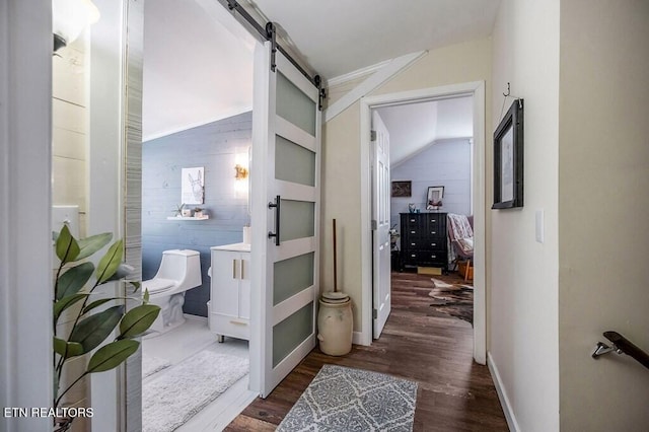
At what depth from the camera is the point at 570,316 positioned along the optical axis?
0.96 metres

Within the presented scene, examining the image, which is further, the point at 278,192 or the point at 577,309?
the point at 278,192

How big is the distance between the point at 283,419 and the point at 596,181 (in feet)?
5.80

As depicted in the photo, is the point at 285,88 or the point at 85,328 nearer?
the point at 85,328

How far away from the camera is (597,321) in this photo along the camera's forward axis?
3.09 feet

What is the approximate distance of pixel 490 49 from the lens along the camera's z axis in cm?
222

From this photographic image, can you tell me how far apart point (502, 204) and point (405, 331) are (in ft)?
5.67

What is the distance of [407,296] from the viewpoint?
413cm

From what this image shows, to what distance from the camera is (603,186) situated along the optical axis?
3.07 feet

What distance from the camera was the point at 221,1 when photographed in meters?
1.50

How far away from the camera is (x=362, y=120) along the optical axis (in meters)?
2.57

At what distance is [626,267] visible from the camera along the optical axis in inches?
36.2

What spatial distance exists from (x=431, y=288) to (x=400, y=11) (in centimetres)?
372

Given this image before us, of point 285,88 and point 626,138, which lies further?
point 285,88

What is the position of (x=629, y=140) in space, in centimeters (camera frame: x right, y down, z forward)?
(92, -23, 92)

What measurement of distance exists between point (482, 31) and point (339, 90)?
3.73 feet

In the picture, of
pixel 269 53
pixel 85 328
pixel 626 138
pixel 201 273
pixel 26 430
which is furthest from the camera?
pixel 201 273

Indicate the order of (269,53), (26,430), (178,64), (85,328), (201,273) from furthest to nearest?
(201,273), (178,64), (269,53), (85,328), (26,430)

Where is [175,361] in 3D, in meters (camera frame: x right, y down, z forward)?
(-1.14, 1.11, 2.32)

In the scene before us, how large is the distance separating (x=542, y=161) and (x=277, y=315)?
1660 mm

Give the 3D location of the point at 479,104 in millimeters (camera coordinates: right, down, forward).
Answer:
(1150, -826, 2252)

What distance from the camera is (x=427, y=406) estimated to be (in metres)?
1.78

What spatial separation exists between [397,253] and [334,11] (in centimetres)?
473
